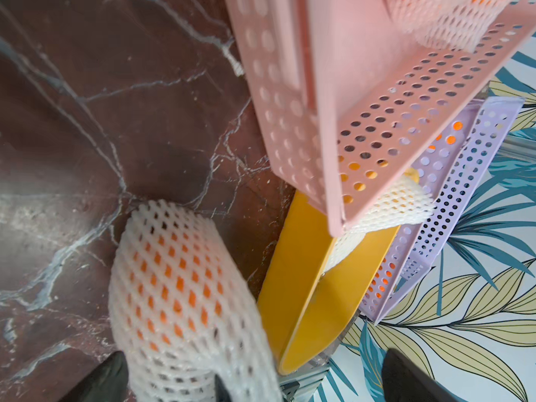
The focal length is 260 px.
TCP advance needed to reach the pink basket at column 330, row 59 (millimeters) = 51
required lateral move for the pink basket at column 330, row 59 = right
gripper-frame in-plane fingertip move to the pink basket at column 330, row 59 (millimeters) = 29 right, then 93 up
